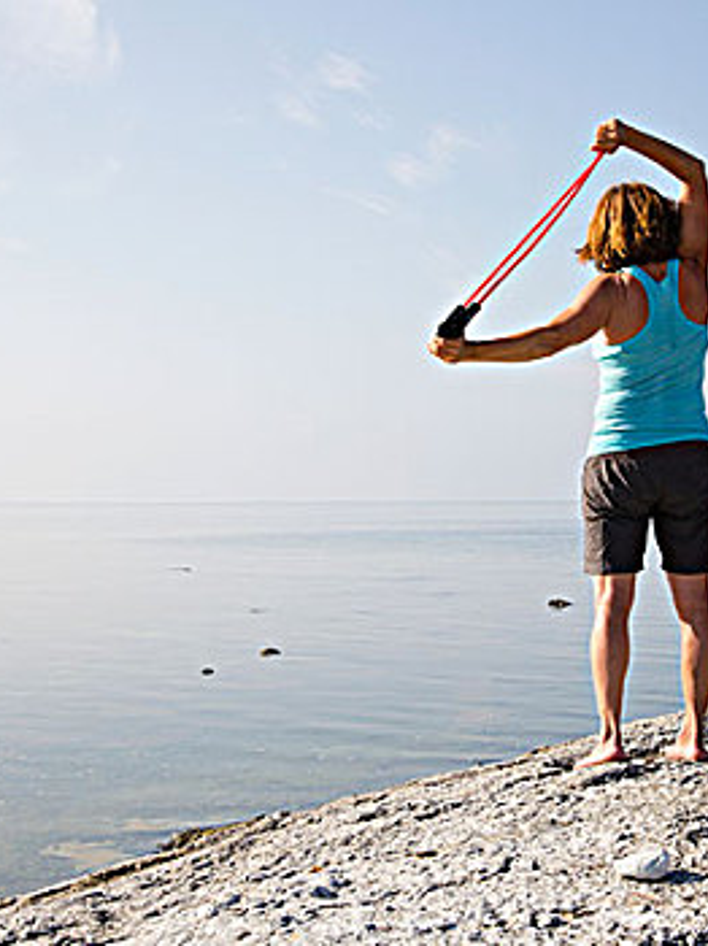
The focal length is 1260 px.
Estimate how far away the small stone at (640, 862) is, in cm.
353.5
